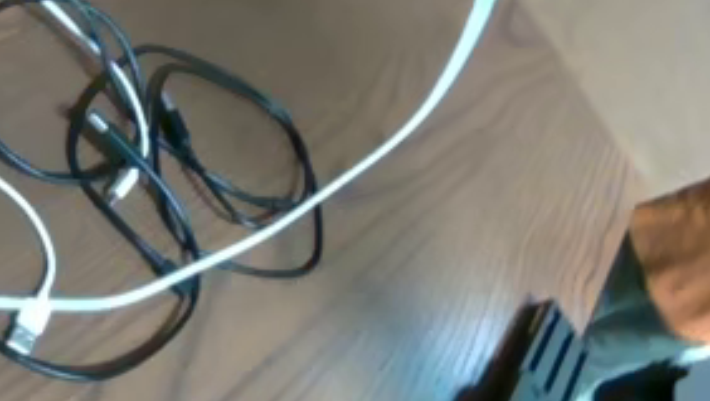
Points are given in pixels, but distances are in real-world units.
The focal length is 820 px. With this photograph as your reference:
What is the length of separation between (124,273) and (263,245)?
0.110 metres

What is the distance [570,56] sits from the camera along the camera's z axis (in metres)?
0.996

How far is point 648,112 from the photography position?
992 millimetres

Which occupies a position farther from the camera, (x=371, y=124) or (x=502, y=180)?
(x=502, y=180)

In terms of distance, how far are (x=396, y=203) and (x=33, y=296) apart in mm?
326

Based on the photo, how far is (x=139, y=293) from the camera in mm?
436

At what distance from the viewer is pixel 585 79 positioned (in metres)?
1.003

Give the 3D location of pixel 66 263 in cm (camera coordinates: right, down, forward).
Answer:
(-15.0, 3.3, 41.0)

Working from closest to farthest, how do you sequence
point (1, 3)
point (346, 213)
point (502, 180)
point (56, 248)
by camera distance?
point (56, 248) < point (1, 3) < point (346, 213) < point (502, 180)

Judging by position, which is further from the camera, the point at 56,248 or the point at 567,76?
the point at 567,76

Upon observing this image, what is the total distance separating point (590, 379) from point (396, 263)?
8.28 inches

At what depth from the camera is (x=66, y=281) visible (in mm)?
406

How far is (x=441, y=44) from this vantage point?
0.802m

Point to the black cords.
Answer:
[117, 139]

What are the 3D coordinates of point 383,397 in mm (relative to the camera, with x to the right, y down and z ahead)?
(16, 129, 553)

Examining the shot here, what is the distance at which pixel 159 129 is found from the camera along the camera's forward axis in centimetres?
49.4

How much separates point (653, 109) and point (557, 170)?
18.4cm

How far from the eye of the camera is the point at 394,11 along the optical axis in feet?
2.499
